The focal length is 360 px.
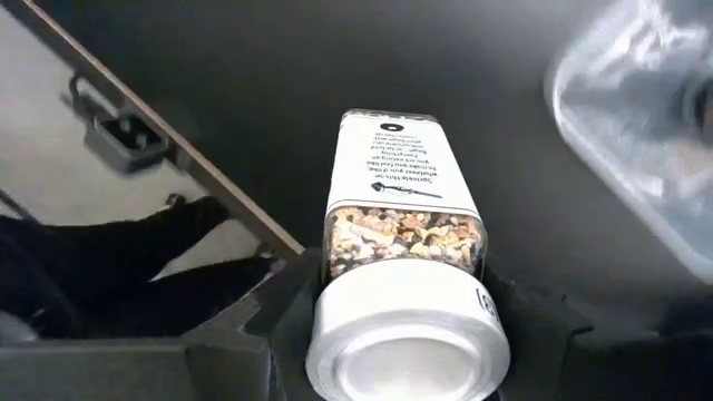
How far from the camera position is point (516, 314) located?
0.076 metres

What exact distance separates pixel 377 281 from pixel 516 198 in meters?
0.220

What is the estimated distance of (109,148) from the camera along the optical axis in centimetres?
28.0

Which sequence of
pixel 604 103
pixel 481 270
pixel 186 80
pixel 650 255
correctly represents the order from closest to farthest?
pixel 481 270, pixel 604 103, pixel 650 255, pixel 186 80

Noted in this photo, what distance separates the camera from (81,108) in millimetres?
300

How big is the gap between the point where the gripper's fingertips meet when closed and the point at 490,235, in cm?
19.0

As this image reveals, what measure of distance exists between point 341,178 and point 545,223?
21.7 cm

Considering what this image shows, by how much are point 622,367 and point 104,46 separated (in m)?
0.397

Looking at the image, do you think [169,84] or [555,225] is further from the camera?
[169,84]

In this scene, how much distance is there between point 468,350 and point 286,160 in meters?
0.254

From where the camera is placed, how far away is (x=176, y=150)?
12.80 inches

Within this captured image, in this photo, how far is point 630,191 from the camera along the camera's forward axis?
23.9cm

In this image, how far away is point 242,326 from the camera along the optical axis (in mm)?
62

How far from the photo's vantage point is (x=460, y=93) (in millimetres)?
247

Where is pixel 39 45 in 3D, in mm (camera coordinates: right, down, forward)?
(-292, -144, 325)

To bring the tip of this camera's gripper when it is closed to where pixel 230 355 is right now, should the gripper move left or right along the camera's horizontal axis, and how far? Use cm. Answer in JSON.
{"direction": "left", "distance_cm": 2.9}

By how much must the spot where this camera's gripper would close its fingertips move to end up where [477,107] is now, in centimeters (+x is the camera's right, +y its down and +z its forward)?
(6.9, -8.5, 13.8)

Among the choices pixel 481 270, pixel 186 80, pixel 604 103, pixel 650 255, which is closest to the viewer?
pixel 481 270

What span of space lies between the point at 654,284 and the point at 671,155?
9.5cm

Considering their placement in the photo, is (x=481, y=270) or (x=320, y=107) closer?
(x=481, y=270)

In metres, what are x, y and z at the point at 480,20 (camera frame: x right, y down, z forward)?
(0.075, -0.117, 0.228)

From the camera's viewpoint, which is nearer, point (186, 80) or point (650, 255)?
point (650, 255)

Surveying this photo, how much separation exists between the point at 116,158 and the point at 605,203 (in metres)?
0.365

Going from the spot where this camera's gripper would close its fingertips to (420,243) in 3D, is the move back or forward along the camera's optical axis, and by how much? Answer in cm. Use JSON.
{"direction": "back", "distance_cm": 2.6}

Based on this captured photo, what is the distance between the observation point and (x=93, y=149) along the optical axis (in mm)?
287

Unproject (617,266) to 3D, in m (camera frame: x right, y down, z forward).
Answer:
(0.186, 0.045, 0.260)

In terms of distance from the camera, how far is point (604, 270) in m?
0.264
